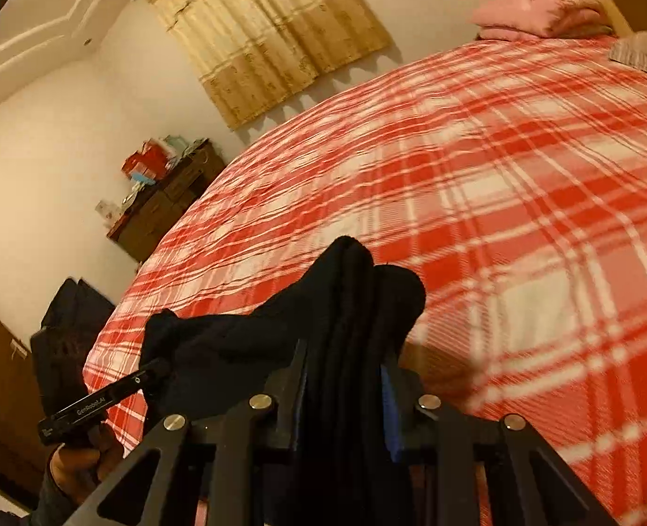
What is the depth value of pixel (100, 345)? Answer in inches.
Around 22 in.

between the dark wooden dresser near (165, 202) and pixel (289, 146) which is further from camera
The dark wooden dresser near (165, 202).

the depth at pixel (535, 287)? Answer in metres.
Around 0.14 m.

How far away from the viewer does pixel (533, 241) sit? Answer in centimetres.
Around 16 cm.

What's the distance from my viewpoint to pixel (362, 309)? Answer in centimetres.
Around 12 cm.

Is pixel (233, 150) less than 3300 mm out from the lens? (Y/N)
Y.

